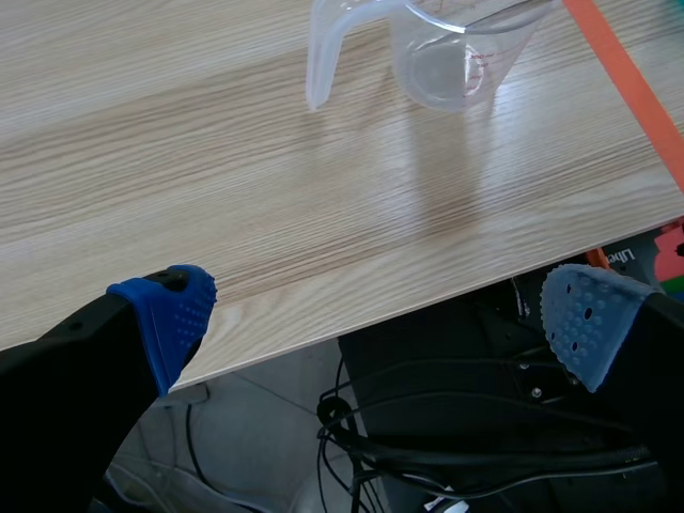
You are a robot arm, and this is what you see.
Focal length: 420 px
How far from the camera would you say point 254,223 is?
Answer:
Around 26.5cm
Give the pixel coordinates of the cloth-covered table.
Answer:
I don't see the cloth-covered table anywhere in the frame.
Point to the table.
Answer:
214,161
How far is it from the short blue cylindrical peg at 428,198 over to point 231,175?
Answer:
I don't see the short blue cylindrical peg anywhere in the frame.
Tell me the distance from the camera to point 488,473.
Answer:
Around 40.3cm
